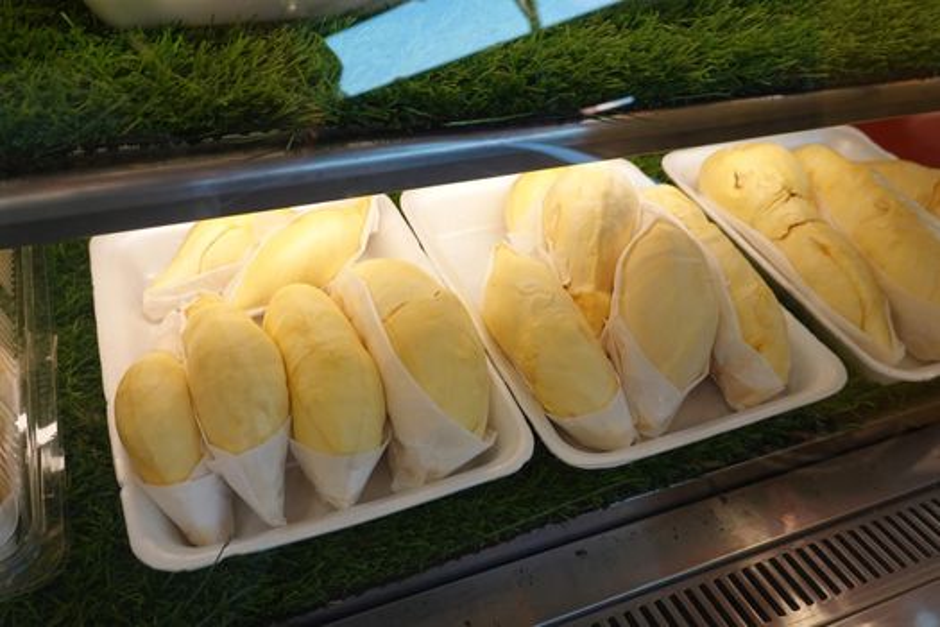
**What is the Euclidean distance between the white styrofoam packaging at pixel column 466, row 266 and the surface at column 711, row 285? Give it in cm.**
Just about 14.2 centimetres.

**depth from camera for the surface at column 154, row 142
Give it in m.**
Roughly 0.475 metres.

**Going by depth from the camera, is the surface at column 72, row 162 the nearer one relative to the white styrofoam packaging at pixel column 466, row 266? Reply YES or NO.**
YES.

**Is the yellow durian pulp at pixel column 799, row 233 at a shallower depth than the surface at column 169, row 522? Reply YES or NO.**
NO.

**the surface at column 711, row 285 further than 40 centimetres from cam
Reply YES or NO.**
YES.

